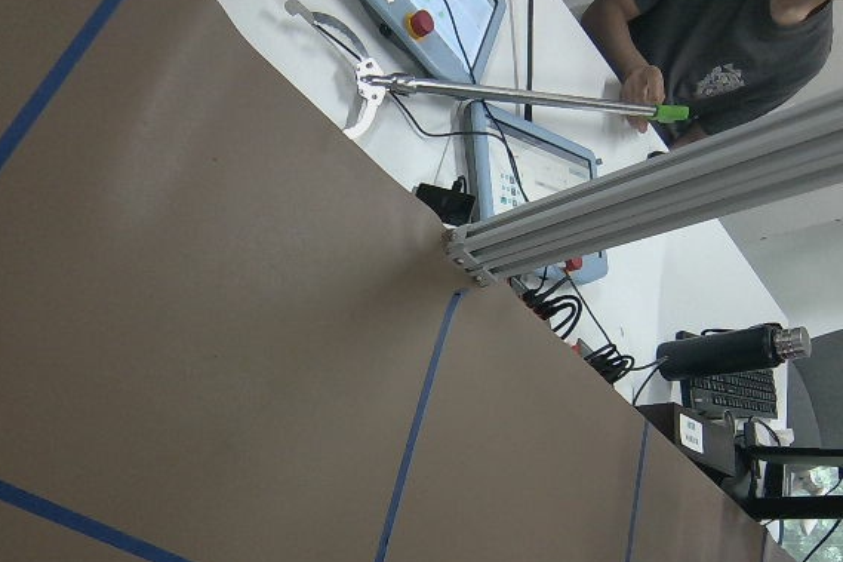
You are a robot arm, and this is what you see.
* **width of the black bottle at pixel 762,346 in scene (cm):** 6.6
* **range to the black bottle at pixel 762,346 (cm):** 108.6
